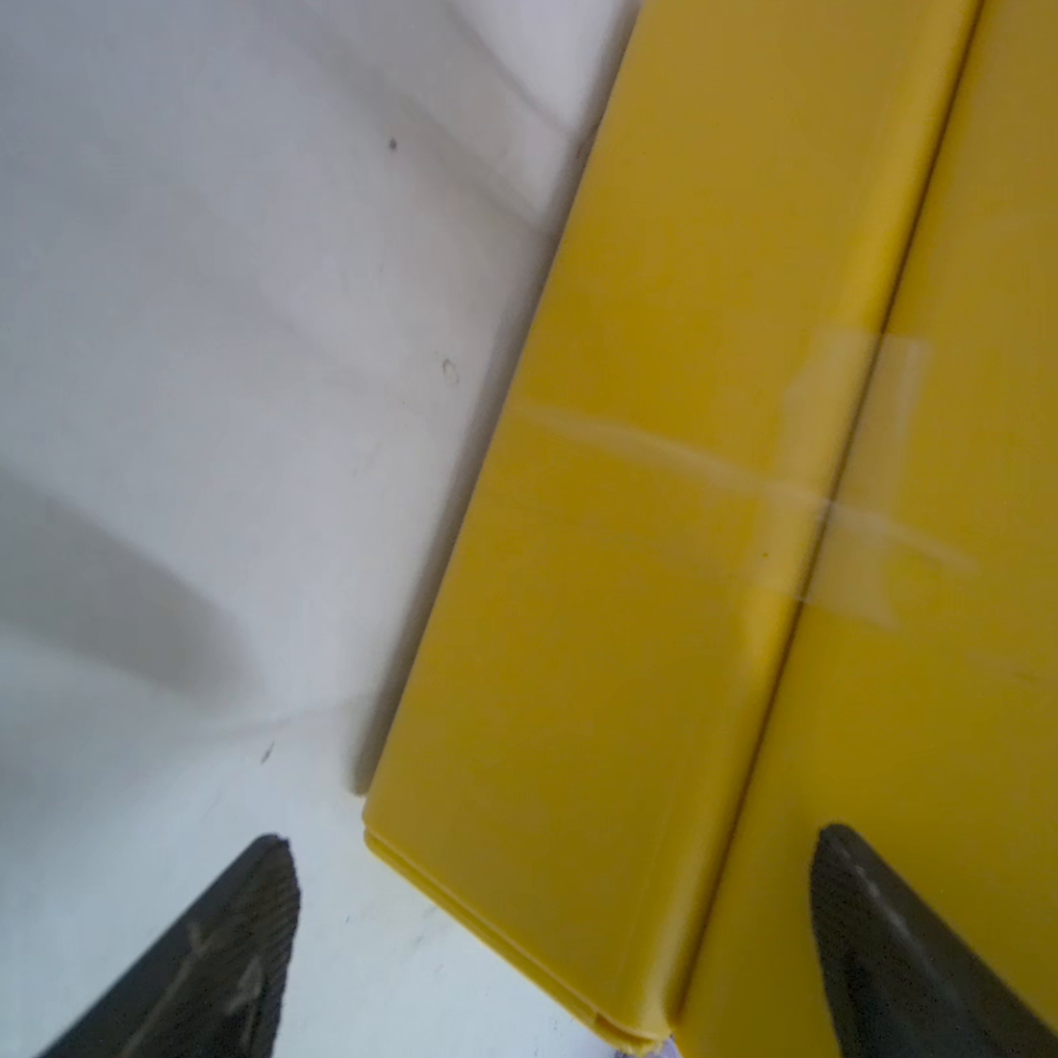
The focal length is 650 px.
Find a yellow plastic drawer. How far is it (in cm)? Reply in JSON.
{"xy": [599, 660], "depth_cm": 12.1}
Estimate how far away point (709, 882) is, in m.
0.108
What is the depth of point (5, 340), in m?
0.075
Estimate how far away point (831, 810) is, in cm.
10.1
